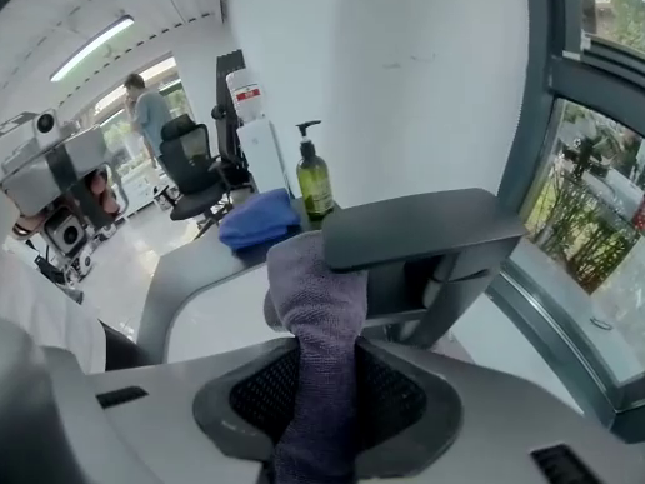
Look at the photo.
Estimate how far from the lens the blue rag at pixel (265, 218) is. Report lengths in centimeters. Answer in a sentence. The blue rag at pixel (265, 218) sits 35.6 cm from the camera.
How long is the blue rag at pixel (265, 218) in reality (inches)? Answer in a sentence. The actual length of the blue rag at pixel (265, 218) is close to 6.1 in.
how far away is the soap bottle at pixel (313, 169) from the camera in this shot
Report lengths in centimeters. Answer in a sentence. In this image, the depth of the soap bottle at pixel (313, 169) is roughly 32.5 cm.
